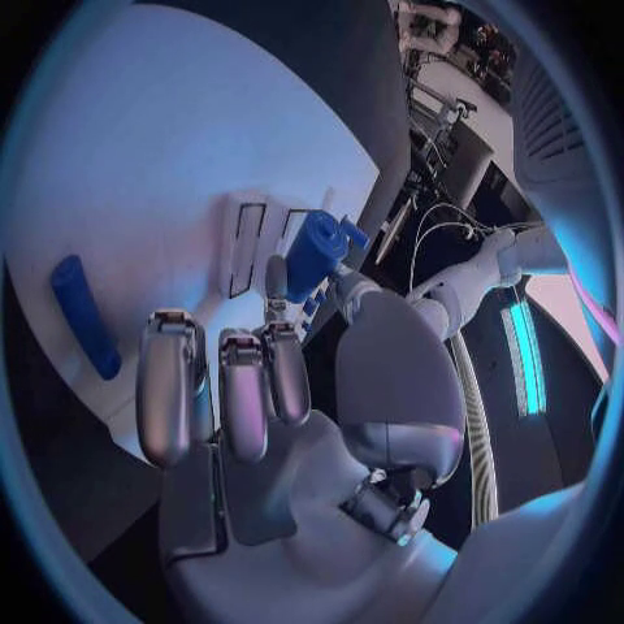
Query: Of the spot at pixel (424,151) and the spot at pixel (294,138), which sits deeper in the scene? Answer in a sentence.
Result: For the spot at pixel (424,151) versus the spot at pixel (294,138), the deeper object is the spot at pixel (424,151).
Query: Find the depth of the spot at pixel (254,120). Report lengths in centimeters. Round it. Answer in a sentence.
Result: Along the camera's viewing axis, the spot at pixel (254,120) is 7 centimeters out.
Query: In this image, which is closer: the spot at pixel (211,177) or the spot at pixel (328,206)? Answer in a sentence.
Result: In the comparison between the spot at pixel (211,177) and the spot at pixel (328,206), the closer to the camera is the spot at pixel (211,177).
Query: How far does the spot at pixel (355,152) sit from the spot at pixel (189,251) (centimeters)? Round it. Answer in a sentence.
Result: The Euclidean distance from the spot at pixel (189,251) to the spot at pixel (355,152) measures 18 centimeters.
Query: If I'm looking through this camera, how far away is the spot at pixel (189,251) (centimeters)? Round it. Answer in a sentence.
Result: Along the camera's viewing axis, the spot at pixel (189,251) is 8 centimeters out.
